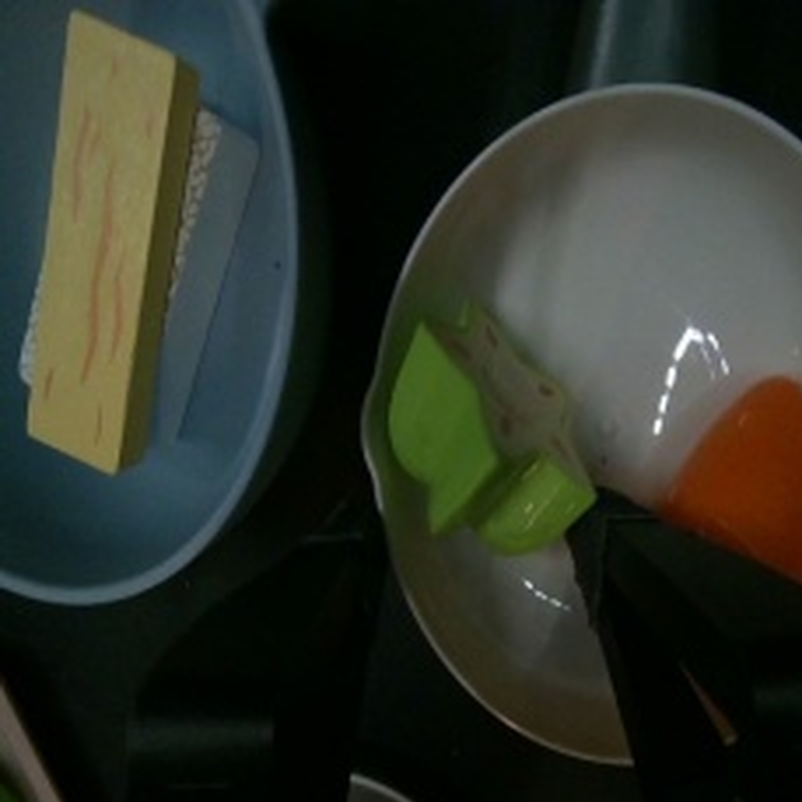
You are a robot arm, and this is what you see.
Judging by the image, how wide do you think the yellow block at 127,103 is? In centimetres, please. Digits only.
2.8
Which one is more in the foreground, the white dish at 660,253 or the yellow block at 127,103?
yellow block
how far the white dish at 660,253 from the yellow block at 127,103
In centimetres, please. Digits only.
12.9
